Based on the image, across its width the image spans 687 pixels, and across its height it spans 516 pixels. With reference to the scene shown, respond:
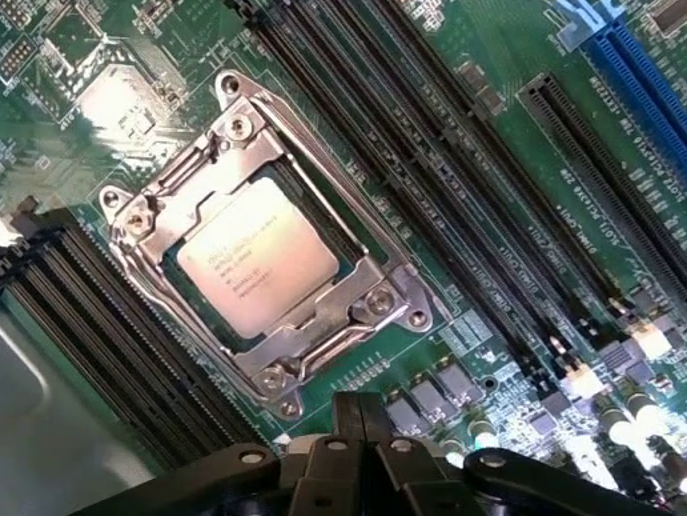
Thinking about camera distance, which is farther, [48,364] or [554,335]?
[48,364]

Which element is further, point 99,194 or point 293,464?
point 99,194

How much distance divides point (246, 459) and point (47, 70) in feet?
0.473

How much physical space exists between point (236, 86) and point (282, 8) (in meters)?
0.027

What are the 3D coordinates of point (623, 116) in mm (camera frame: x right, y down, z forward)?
(80, -40, 154)

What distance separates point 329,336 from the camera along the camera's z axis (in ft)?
0.557

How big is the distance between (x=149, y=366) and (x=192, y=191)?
67 millimetres

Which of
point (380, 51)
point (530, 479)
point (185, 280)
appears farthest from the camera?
point (185, 280)

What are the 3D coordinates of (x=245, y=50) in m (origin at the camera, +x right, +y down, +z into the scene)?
(-0.030, -0.064, 0.160)

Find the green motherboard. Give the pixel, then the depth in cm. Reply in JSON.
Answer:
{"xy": [490, 252], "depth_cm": 16.1}

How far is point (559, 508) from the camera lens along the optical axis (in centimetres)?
9.0

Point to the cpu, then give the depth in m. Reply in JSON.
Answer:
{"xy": [257, 252], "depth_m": 0.165}

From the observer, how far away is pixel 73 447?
0.179m

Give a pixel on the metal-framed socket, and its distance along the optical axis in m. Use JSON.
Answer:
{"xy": [161, 212], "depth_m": 0.169}

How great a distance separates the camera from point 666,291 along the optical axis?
158 millimetres

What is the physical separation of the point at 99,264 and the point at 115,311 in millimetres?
18

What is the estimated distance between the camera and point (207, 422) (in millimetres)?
185

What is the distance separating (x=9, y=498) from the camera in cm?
15.0

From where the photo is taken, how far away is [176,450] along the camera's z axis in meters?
0.190

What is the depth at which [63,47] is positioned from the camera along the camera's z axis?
0.166 m
